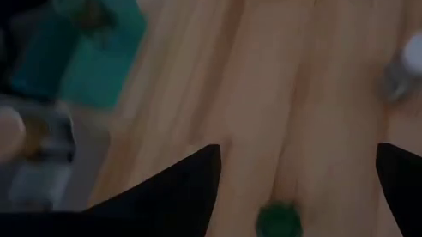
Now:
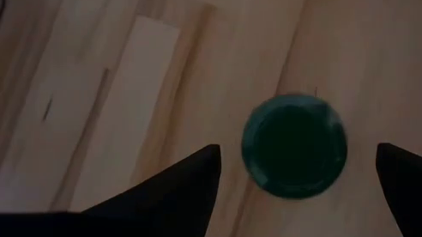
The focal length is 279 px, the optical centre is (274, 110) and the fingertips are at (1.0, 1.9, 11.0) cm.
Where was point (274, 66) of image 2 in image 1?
[270, 172]
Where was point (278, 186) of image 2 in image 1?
out of view
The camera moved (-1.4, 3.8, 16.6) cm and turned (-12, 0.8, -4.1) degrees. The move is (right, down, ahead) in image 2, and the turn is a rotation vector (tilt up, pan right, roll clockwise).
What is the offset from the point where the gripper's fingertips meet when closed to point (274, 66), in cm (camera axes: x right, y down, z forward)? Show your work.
Same point in image 1: (270, 172)
Lens distortion: small
Without the rotation = (270, 172) rotated by (12, -0.8, 4.1) degrees = (264, 112)
Shift in y = 112 - 66 = 46 px
Pixels from centre = 112 - 110 = 2 px
Depth = (focal length * move down - pixels from centre * move ahead) / shift = (279 * 3.8 - 2 * 16.6) / 46 = (1060.2 - 33.2) / 46 = 1027 / 46 = 22.3 cm
Right of the camera = (x - centre x) * depth / focal length = (274 - 274) * 22.3 / 279 = 0.0 cm
Down from the camera = (y - centre y) * depth / focal length = (66 - 110) * 22.3 / 279 = -3.5 cm
From the fingertips = (right, down, depth) - fingertips = (0.0, -3.5, 22.3) - (1.0, 1.9, 11.0) = (-1.0, -5.4, 11.3) cm
Between the fingers? no
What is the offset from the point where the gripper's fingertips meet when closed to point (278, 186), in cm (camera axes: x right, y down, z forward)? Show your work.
Same point in image 1: out of view, so can't triangulate
Depth by eye: about 11.6 cm
Right of the camera = (x - centre x) * depth / focal length = (278 - 274) * 11.6 / 279 = 0.2 cm
Down from the camera = (y - centre y) * depth / focal length = (186 - 110) * 11.6 / 279 = 3.2 cm
From the fingertips = (right, down, depth) - fingertips = (0.2, 3.2, 11.6) - (1.0, 1.9, 11.0) = (-0.8, 1.3, 0.6) cm
Between the fingers? maybe
